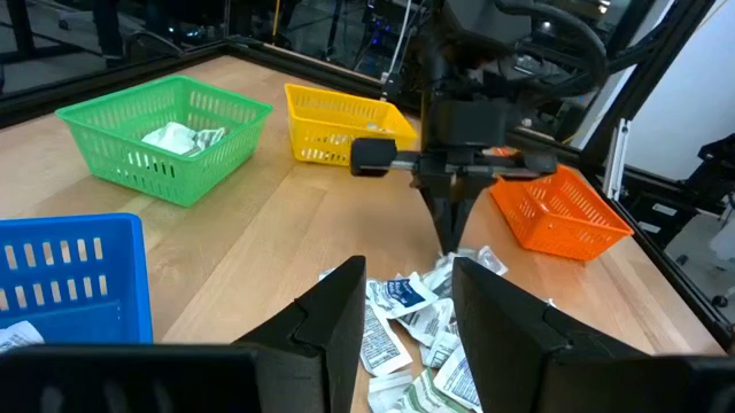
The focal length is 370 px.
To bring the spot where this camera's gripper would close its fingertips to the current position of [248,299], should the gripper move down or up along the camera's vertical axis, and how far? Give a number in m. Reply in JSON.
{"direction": "down", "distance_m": 0.041}

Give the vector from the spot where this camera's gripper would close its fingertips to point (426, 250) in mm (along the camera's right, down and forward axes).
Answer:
(44, 19, 250)

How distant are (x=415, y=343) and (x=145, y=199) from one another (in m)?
0.24

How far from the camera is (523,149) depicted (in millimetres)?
712

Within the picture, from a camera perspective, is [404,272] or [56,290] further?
[404,272]

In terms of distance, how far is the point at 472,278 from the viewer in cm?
8.8

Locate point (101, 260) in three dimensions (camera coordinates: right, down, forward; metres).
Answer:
(-0.153, 0.029, 0.209)

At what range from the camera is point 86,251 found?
204mm

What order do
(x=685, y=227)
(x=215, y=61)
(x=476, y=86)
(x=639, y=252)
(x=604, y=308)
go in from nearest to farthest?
1. (x=476, y=86)
2. (x=604, y=308)
3. (x=639, y=252)
4. (x=215, y=61)
5. (x=685, y=227)

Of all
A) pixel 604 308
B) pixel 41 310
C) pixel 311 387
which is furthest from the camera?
pixel 604 308

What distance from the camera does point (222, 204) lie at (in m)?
0.33

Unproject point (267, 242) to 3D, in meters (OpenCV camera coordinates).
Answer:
(-0.085, 0.026, 0.305)

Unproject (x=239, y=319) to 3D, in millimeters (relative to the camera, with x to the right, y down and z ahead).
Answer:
(-84, 70, 238)

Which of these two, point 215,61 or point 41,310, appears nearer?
point 41,310

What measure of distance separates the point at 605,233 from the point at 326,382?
16.49 inches

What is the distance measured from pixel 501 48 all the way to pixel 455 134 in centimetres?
7.1

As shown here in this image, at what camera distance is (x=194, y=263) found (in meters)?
0.27

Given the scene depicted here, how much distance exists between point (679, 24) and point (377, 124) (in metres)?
0.51

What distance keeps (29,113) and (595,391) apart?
48.6cm

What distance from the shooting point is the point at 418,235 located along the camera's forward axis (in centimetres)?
37.6

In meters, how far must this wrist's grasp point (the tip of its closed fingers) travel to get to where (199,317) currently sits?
0.17

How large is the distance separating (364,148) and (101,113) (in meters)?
0.22

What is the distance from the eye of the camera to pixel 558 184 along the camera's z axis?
510mm

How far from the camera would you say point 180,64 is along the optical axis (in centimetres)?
56.9

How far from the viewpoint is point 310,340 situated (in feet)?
0.20

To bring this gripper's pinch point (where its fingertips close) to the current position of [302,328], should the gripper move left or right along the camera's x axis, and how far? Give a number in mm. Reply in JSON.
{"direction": "left", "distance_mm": 22}

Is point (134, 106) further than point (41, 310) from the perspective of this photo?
Yes
